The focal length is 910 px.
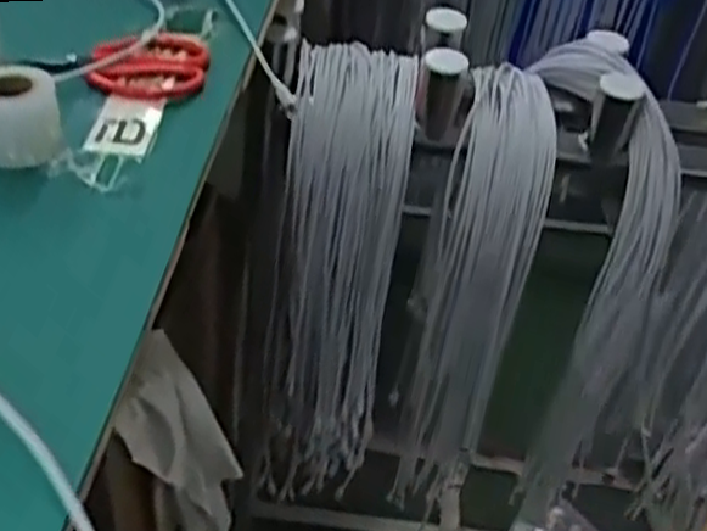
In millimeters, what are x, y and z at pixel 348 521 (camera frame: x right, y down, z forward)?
(-6, 332, 1182)

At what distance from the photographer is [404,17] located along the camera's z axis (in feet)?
3.614

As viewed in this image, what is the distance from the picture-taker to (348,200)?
74.5cm

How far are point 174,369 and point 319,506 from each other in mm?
431

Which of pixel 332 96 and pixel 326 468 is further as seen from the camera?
pixel 326 468

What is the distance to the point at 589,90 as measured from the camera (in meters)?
0.689

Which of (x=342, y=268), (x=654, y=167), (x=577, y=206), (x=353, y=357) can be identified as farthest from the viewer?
(x=577, y=206)

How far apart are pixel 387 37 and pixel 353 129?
0.437 metres

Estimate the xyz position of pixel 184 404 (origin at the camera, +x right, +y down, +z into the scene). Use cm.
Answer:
(-15.7, 12.9, 83.9)

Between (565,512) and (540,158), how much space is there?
0.564 m

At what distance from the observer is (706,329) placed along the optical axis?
0.870 m

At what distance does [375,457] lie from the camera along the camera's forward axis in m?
1.189

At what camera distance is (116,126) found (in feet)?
1.764

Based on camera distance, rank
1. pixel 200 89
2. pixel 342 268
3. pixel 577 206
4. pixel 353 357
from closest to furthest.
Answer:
pixel 200 89 → pixel 342 268 → pixel 353 357 → pixel 577 206

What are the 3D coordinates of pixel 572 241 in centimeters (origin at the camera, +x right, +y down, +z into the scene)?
(32.7, -3.5, 136.9)

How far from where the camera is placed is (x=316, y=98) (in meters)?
0.727

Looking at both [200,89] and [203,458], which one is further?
[203,458]

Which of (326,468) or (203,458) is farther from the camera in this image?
(326,468)

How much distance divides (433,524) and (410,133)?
0.630m

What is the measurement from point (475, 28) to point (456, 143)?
43.0 cm

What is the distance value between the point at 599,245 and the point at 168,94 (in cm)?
94.3

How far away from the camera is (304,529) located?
1.167 metres

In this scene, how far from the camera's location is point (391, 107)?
71.3 cm
